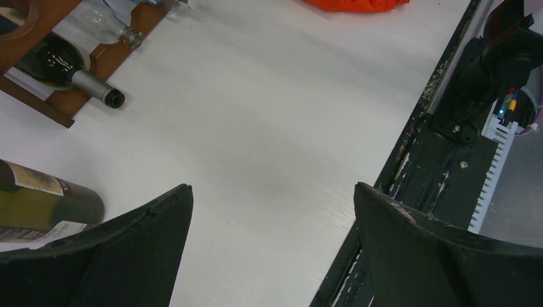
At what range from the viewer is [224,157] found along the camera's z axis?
0.402 m

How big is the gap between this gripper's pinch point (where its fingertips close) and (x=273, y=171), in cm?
24.8

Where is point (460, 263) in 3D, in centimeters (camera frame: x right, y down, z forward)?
(4.2, 2.5, 6.3)

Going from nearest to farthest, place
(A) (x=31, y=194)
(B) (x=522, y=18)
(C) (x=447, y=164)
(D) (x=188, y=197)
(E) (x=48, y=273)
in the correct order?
1. (E) (x=48, y=273)
2. (D) (x=188, y=197)
3. (A) (x=31, y=194)
4. (B) (x=522, y=18)
5. (C) (x=447, y=164)

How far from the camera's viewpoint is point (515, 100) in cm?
43.3

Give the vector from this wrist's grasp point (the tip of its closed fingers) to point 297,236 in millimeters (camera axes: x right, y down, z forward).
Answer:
(31, 91, 219)

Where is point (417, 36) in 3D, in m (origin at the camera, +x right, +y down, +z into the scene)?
(0.246, -0.204, 0.476)

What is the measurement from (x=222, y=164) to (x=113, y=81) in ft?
0.756

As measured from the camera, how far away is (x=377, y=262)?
4.51 inches

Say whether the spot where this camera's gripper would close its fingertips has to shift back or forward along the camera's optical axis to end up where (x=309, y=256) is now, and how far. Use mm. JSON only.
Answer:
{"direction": "forward", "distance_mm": 212}

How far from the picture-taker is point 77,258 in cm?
6.2

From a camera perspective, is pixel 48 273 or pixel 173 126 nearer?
pixel 48 273

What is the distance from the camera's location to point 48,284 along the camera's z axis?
0.180 ft

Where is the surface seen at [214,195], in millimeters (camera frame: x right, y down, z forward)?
(-85, 57, 384)

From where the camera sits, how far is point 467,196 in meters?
0.382

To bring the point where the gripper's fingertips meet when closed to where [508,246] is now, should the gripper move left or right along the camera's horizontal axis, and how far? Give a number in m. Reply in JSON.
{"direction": "right", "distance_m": 0.058}

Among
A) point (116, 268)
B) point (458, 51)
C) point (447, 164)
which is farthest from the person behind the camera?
point (458, 51)

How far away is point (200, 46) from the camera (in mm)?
465

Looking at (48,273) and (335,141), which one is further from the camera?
(335,141)

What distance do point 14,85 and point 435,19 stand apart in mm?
635

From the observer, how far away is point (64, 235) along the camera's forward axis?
312mm

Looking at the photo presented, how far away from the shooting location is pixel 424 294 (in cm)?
7.9

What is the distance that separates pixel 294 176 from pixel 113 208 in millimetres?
254

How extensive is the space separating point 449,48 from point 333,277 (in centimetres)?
42.2

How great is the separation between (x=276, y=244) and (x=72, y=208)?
0.244 m

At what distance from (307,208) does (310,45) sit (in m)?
0.273

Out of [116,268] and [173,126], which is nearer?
[116,268]
